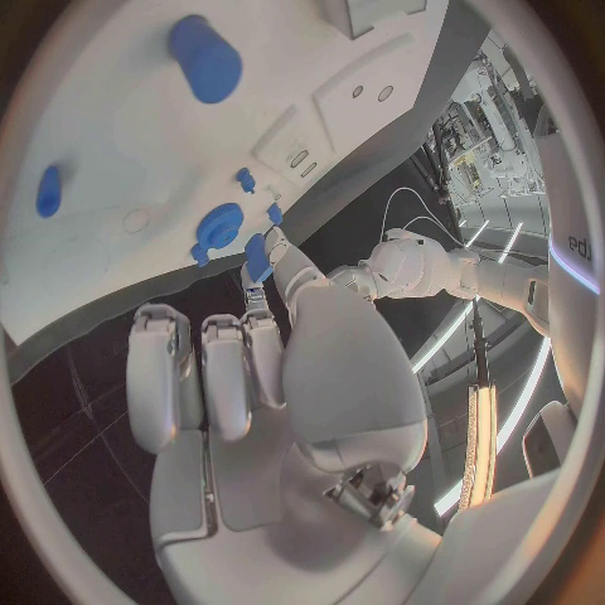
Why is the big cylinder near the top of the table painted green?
It's actually blue, not green.

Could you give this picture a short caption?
Robot hand reaching toward blue parts on a white table

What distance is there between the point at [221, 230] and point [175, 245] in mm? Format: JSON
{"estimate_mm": 56}

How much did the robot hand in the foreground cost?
The photo can't tell me its price.

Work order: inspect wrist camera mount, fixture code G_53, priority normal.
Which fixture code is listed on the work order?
G_53

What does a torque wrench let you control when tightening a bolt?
How much torque is applied

